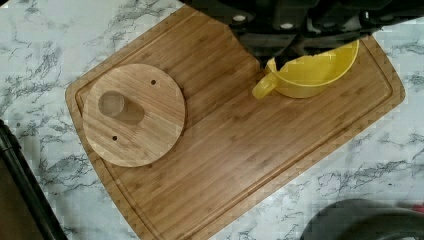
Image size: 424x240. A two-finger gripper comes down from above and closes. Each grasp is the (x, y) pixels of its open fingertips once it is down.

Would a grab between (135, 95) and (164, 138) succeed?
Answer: No

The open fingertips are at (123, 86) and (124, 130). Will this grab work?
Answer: Yes

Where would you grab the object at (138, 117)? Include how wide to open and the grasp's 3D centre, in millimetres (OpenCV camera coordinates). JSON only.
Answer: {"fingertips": [[111, 128], [132, 90]], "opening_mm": 53, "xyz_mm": [-116, -10, 380]}

